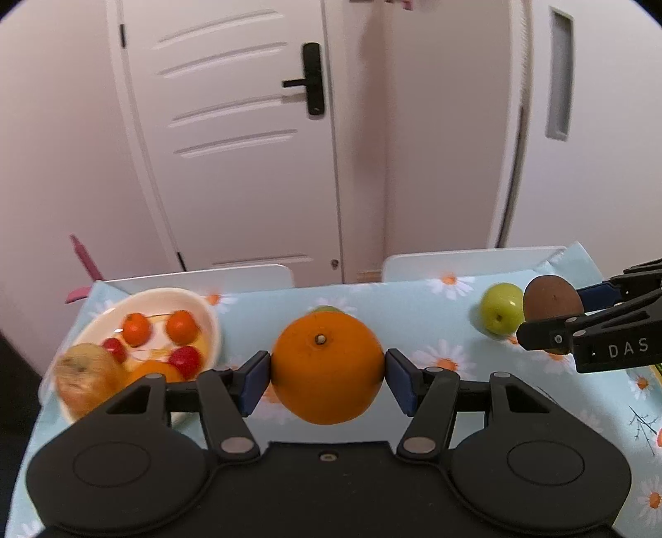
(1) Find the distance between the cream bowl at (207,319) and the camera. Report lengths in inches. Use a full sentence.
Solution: The depth of the cream bowl at (207,319) is 11.6 inches.
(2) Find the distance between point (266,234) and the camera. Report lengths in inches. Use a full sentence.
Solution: The depth of point (266,234) is 51.0 inches.
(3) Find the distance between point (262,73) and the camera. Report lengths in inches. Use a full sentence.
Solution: The depth of point (262,73) is 34.4 inches.
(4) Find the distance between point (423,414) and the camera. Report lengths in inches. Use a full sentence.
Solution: The depth of point (423,414) is 2.9 inches.
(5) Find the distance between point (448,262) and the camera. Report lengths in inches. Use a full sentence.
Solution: The depth of point (448,262) is 13.6 inches.
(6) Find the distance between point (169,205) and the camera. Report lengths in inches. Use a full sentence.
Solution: The depth of point (169,205) is 46.2 inches.
